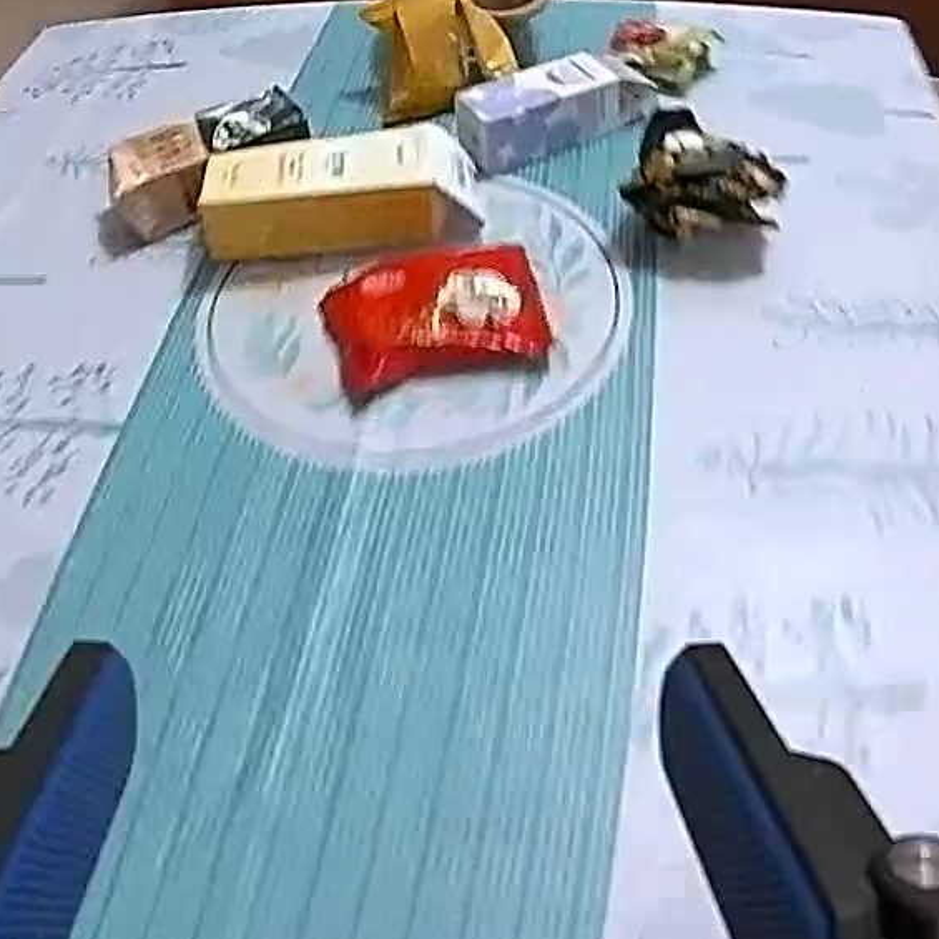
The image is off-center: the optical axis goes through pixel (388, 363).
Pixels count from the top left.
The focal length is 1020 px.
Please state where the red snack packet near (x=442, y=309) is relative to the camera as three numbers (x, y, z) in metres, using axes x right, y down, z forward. [0.020, -0.037, 0.445]
